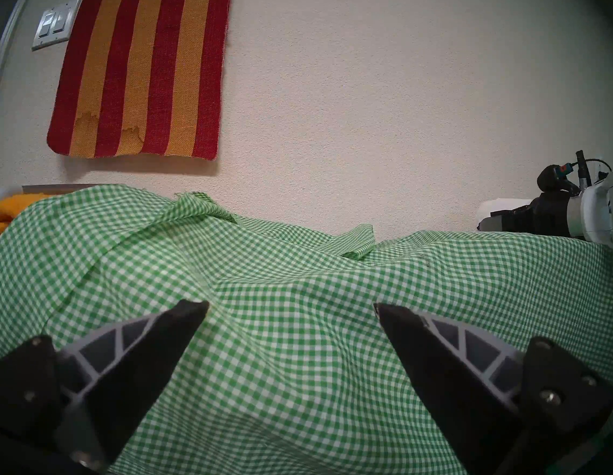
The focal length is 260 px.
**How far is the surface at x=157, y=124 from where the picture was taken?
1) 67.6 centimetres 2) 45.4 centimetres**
2)

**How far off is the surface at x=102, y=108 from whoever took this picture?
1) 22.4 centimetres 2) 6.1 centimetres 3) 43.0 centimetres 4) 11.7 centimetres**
3)

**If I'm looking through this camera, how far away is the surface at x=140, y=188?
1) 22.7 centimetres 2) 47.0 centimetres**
2)

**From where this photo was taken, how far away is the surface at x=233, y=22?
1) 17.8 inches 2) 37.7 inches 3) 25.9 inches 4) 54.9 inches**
1)

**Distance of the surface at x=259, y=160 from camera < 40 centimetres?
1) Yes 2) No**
2)

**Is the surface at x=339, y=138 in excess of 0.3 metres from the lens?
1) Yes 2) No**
1)

